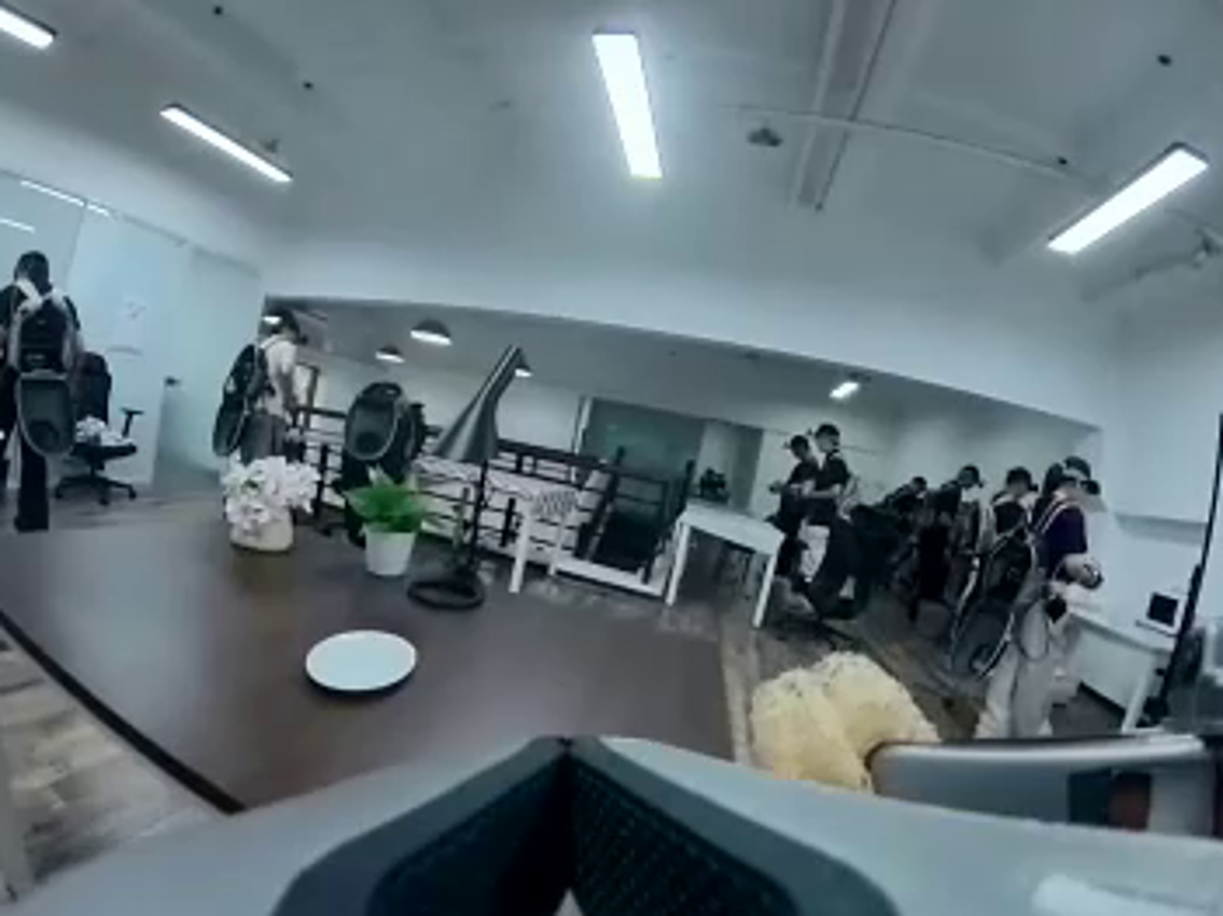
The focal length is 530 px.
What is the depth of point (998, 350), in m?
3.237
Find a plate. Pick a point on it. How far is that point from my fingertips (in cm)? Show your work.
Where the fingertips would meet: pixel (594, 724), depth ~ 11.0 cm
Plate: pixel (360, 666), depth ~ 61.8 cm
Ahead = object depth - fingertip depth = 61.8 - 11.0 = 50.8 cm
Right of the fingertips ~ -25.5 cm
Down from the fingertips ~ 17.9 cm
Total distance = sqrt(ahead**2 + right**2 + down**2) = sqrt(50.8**2 + (-25.5)**2 + 17.9**2) = 59.6 cm
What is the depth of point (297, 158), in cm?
428.5
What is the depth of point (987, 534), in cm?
329.9
